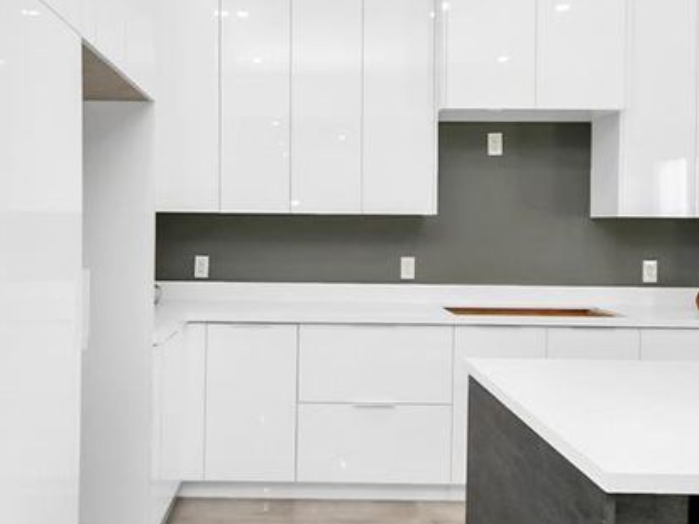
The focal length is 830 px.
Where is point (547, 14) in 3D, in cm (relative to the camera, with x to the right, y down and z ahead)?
(88, -111, 373)

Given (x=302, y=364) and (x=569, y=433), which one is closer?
(x=569, y=433)

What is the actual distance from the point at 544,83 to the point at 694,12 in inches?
31.0

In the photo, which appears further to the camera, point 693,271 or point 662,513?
point 693,271

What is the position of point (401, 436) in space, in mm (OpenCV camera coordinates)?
(222, 764, 3678)

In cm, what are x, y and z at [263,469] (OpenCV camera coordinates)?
(-39, 91, 365)

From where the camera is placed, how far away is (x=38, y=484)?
1.59 metres

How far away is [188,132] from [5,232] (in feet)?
8.05

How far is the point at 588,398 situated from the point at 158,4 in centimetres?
283

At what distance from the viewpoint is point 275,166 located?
3817 millimetres

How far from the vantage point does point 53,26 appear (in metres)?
1.63

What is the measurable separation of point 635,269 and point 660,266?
0.13 meters

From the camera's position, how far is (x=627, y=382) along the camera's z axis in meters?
2.00

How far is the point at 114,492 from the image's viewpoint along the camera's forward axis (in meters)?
2.88

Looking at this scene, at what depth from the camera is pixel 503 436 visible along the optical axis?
1.99m

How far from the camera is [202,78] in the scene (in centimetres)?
377

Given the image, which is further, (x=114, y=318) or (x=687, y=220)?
(x=687, y=220)

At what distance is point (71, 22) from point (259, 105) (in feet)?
6.75

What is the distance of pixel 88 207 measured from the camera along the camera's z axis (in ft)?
9.11

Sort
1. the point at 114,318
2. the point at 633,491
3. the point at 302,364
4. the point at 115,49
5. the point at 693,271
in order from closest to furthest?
the point at 633,491
the point at 115,49
the point at 114,318
the point at 302,364
the point at 693,271

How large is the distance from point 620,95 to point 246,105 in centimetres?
170

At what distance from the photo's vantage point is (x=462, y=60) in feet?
12.2

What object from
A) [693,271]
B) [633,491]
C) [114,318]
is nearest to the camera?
[633,491]
